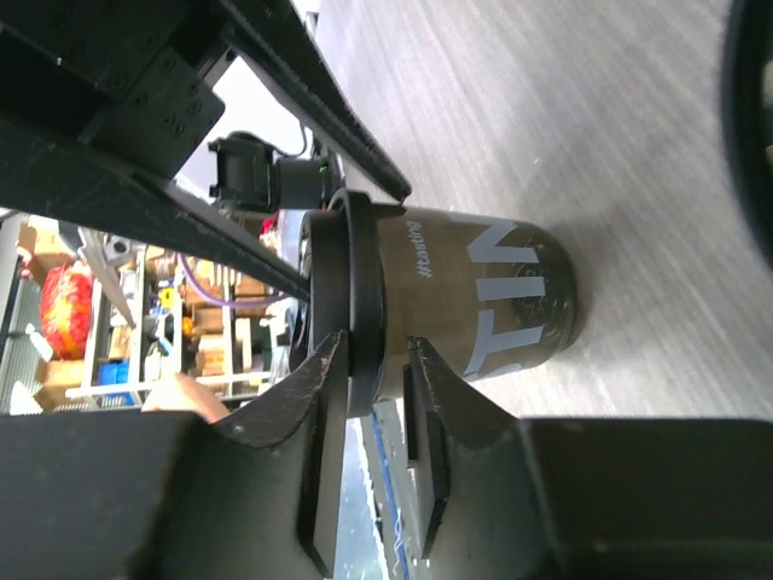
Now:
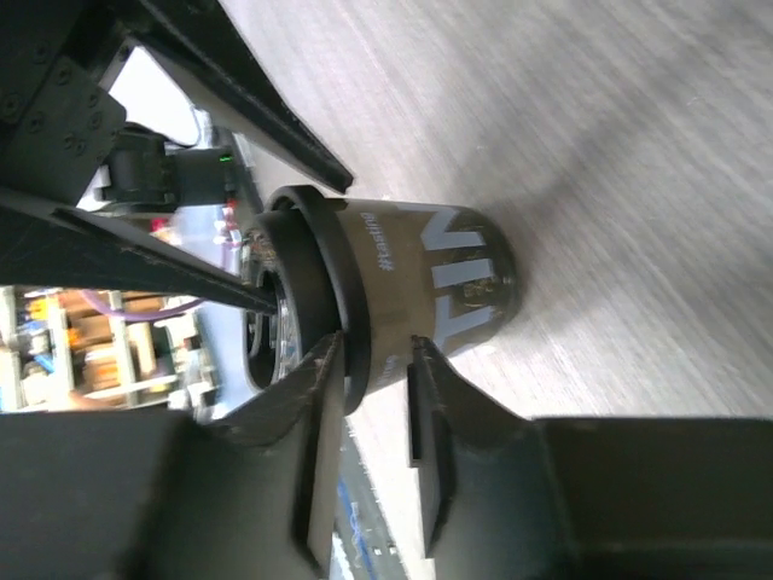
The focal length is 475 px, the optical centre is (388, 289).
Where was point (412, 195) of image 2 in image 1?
[475, 207]
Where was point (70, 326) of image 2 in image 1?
[187, 315]
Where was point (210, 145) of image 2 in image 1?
[311, 156]
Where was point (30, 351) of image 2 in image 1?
[156, 333]
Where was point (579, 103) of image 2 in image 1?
[631, 116]
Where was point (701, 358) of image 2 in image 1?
[735, 390]
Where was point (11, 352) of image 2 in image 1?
[140, 332]
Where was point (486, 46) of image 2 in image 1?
[550, 62]
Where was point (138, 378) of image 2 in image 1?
[238, 370]
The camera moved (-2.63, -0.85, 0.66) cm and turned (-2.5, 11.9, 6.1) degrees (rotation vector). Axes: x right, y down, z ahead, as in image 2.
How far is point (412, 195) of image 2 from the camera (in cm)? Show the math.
Same point in image 1: (475, 207)
Lens distortion: small
With the camera's turn undone = (475, 207) rotated by (2.5, -11.9, -6.1) degrees = (366, 183)
Parallax in x = 366 - 412 = -46 px
Pixels from centre = 366 - 388 = -22 px
Depth = (focal length * move right - pixels from centre * move ahead) / parallax = (475 * (-2.63) - (-22) * 0.66) / (-46) = (-1249.25 - (-14.52)) / (-46) = -1234.73 / (-46) = 26.8 cm
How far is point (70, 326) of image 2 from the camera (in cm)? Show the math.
Same point in image 1: (187, 315)
Lens distortion: small
With the camera's turn undone = (187, 315) rotated by (2.5, -11.9, -6.1) degrees = (62, 325)
Parallax in x = 62 - 70 = -8 px, too small to triangulate
Estimated depth ≈ 335.6 cm
